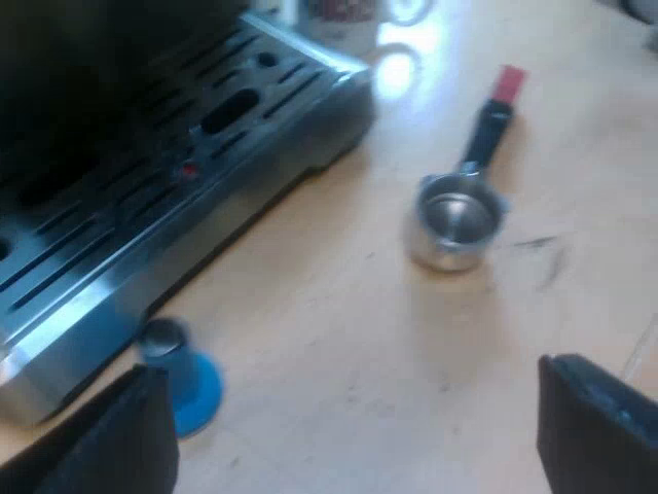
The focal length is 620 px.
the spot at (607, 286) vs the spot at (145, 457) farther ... The spot at (607, 286).
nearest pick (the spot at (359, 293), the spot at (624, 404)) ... The spot at (624, 404).
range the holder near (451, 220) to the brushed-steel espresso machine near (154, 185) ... 195 mm.
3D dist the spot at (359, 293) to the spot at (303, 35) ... 209 mm.
